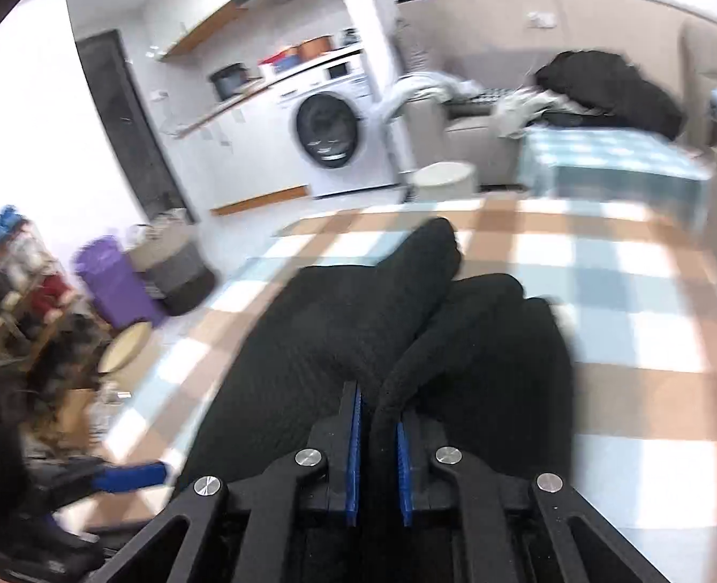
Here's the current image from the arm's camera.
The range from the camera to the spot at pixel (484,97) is 1.41 metres.
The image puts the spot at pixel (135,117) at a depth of 1.89 metres.
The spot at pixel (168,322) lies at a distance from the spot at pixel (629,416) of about 1.77 metres.
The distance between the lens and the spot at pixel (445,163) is 1.52 metres.
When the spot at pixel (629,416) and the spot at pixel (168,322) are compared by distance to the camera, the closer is the spot at pixel (629,416).
